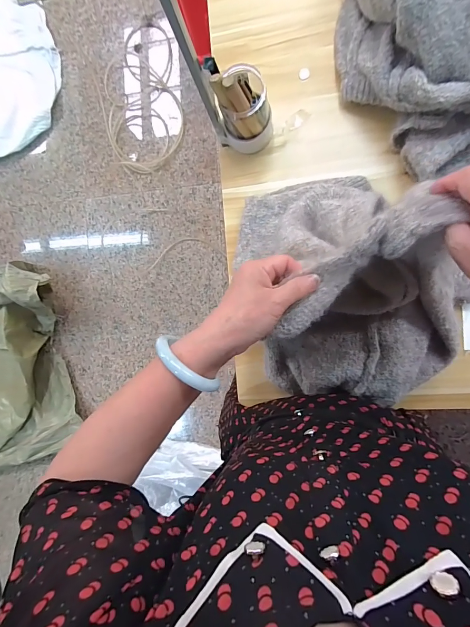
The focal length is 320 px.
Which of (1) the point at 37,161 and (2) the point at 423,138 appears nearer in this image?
(2) the point at 423,138

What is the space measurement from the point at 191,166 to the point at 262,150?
0.840 metres

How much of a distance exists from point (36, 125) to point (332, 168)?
1459mm

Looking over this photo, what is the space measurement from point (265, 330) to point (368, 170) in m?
0.416

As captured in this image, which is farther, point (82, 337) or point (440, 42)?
point (82, 337)

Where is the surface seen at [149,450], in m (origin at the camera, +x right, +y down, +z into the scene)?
(-0.081, 0.129, 0.304)

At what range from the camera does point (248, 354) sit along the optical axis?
23.49 inches

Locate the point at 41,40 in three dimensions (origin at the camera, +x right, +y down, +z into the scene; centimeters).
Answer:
(-83.4, -117.8, 139.2)

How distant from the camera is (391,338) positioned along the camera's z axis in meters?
0.444

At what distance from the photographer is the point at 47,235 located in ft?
4.791

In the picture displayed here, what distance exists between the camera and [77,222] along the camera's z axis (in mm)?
1413

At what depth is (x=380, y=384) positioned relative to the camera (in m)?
0.463

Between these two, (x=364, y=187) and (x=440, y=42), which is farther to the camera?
(x=364, y=187)

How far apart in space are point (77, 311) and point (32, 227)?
1.472ft

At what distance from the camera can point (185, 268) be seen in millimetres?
1340

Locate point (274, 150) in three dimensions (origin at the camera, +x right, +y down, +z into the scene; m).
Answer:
(0.071, -0.290, 0.574)

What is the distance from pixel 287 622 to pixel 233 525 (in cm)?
7.4

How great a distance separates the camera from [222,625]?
0.155 meters

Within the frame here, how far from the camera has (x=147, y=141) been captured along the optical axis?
1341 mm

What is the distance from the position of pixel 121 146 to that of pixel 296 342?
1.270 metres

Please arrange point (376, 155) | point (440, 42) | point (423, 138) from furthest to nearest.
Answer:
1. point (376, 155)
2. point (423, 138)
3. point (440, 42)

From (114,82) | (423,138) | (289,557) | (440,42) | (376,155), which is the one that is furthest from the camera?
(114,82)

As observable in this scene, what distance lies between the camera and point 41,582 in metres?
0.194
